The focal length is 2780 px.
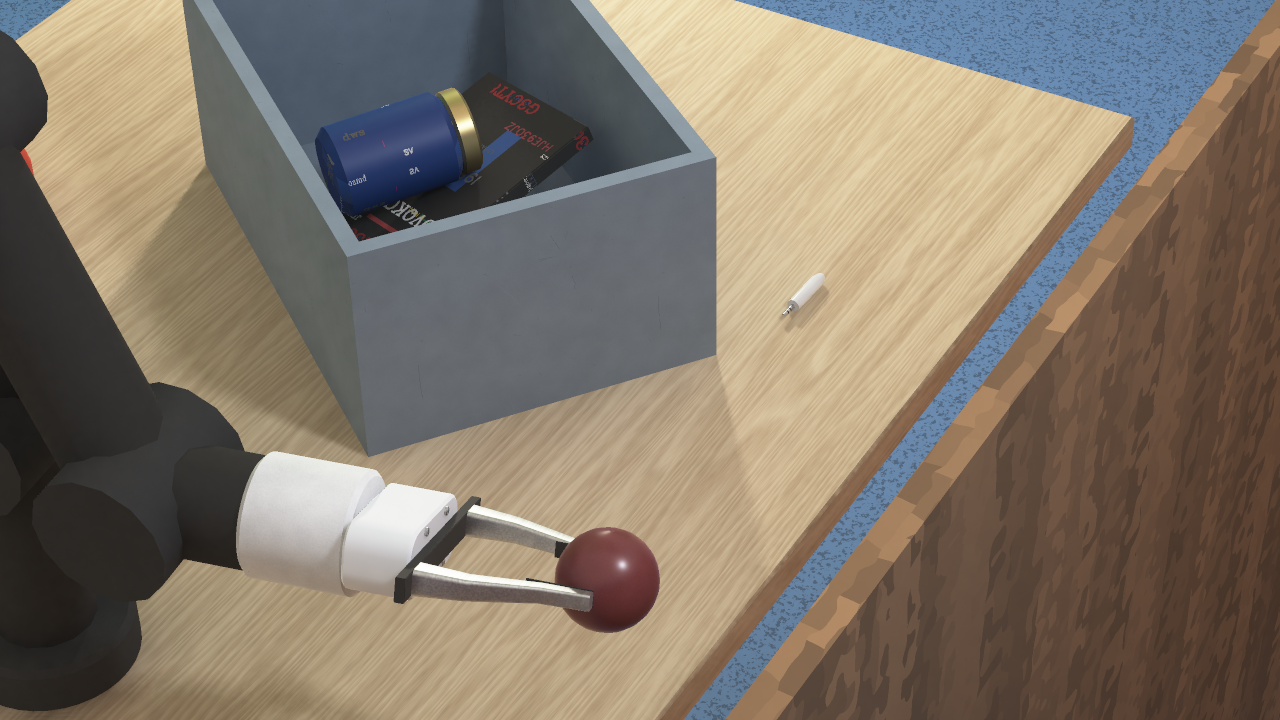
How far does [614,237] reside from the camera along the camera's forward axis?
185.6 centimetres

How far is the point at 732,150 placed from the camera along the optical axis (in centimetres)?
215.3

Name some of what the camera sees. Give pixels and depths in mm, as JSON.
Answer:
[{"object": "jar", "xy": [398, 151], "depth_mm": 1925}]

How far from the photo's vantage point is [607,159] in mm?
2027

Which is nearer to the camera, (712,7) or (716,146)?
(716,146)

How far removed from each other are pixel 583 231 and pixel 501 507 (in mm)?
191

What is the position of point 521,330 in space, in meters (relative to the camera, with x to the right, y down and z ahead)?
(-0.080, -0.020, 1.870)

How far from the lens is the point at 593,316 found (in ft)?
6.199

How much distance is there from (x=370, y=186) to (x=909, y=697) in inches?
26.71

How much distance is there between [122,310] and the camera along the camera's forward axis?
201.1 centimetres

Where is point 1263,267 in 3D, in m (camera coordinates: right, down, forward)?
(0.404, -0.060, 1.798)

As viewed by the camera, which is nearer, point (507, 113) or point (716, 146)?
point (507, 113)

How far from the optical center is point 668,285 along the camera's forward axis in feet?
6.237

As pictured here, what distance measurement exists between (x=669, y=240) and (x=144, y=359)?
39.0 cm

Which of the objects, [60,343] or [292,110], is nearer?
[60,343]

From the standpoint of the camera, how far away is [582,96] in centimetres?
204.2

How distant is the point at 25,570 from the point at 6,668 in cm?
7.0

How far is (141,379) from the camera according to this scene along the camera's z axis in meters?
1.528
